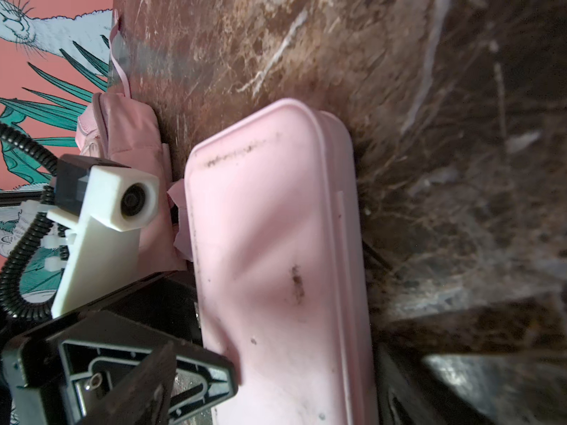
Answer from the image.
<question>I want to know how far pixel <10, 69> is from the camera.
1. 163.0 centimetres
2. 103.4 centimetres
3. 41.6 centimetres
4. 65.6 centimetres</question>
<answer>3.</answer>
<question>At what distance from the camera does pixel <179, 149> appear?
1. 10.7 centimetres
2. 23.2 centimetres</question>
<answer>2.</answer>
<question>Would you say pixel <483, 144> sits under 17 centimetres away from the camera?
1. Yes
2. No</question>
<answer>1.</answer>
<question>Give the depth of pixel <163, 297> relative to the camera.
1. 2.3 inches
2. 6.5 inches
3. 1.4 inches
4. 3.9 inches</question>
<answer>2.</answer>
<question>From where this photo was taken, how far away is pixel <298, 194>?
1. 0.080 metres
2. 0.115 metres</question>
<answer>1.</answer>
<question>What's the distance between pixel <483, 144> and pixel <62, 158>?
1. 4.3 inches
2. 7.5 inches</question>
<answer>2.</answer>
